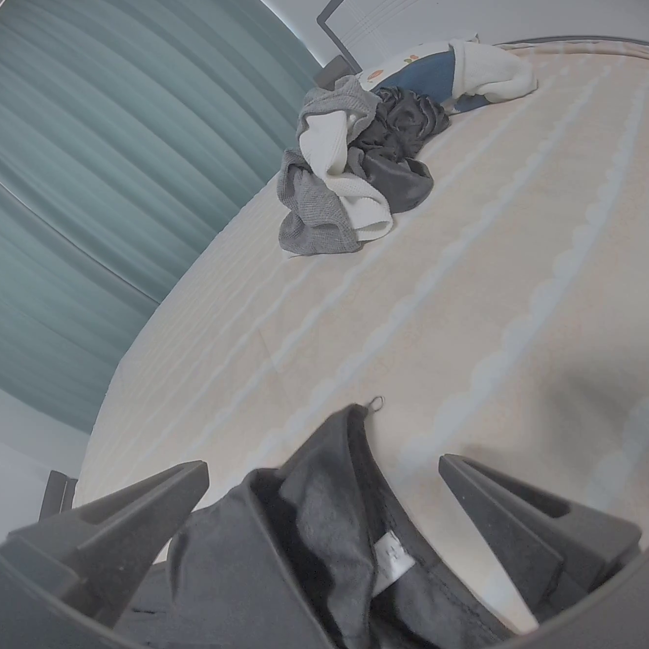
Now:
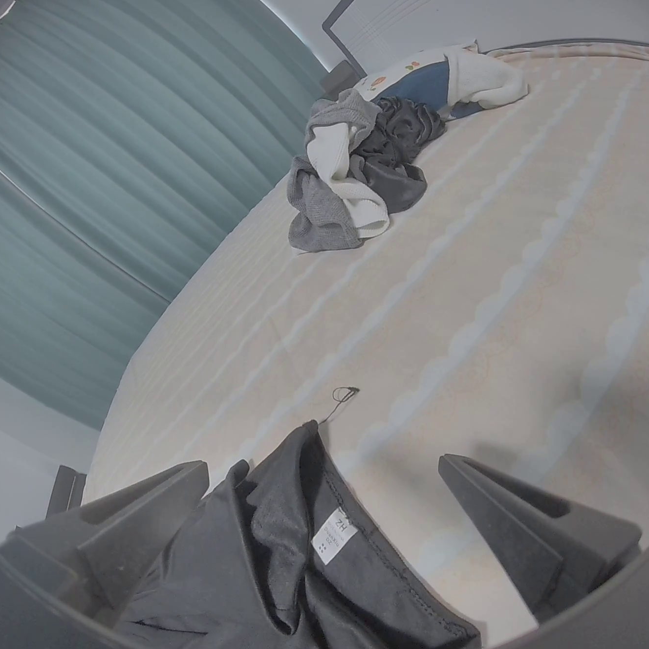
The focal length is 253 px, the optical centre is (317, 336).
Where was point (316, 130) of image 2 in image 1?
[310, 119]
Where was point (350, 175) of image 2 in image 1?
[348, 170]
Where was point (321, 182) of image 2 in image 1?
[315, 178]
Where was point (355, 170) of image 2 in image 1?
[353, 164]
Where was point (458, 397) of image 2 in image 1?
[484, 446]
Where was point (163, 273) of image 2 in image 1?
[156, 277]
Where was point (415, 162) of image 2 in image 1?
[418, 157]
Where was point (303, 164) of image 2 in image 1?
[295, 158]
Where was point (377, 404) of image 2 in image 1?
[384, 447]
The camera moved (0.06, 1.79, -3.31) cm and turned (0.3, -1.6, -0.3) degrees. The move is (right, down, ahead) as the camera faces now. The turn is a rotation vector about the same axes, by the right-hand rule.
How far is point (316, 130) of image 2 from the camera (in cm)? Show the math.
Match in image 1: (310, 119)
Lens distortion: too large to triangulate
Depth ≈ 26.2 cm
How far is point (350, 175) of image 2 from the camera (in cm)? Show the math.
Match in image 1: (348, 170)
Lens distortion: too large to triangulate
Depth ≈ 28.0 cm
